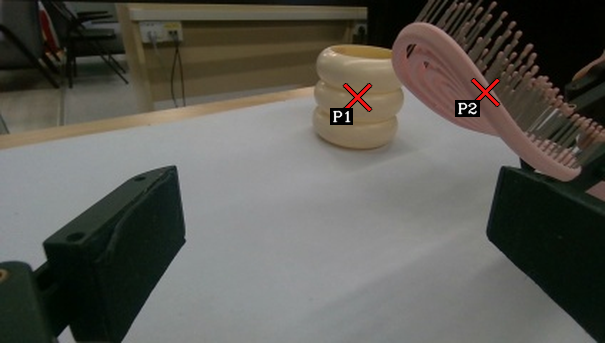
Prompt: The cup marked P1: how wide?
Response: 98 mm

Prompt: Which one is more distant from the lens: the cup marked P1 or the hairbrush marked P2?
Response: the cup

